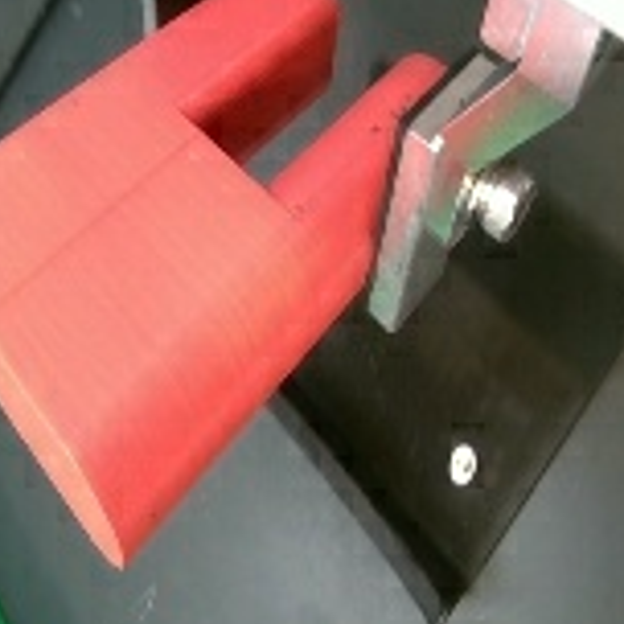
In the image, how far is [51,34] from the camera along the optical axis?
370 millimetres

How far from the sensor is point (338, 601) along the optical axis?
0.890 feet

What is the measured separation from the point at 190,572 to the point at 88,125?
0.658 ft

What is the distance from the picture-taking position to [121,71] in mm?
141

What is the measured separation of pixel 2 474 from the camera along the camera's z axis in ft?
1.093

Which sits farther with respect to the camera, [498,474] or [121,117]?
[498,474]

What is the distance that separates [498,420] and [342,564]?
7.7 cm

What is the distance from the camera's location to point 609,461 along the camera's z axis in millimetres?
249

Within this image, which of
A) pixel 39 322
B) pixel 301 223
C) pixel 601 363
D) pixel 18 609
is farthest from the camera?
pixel 18 609

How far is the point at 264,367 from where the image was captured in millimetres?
122

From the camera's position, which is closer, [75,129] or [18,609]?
[75,129]

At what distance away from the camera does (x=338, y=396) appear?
0.276m

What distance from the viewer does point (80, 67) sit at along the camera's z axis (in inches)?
14.14

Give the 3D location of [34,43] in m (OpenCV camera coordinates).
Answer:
(-0.168, -0.123, 0.373)

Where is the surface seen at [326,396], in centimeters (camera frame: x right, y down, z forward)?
(0.6, 2.7, 27.8)

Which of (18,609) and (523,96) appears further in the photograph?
(18,609)

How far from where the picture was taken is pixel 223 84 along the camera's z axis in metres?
0.148

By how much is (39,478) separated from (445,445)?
0.681 feet

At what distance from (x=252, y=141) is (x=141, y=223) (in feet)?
0.160

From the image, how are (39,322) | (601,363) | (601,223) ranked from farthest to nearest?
1. (601,223)
2. (601,363)
3. (39,322)

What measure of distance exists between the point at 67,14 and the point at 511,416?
11.71 inches

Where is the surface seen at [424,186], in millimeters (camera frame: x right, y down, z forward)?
(20, -17, 119)

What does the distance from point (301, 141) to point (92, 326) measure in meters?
0.213
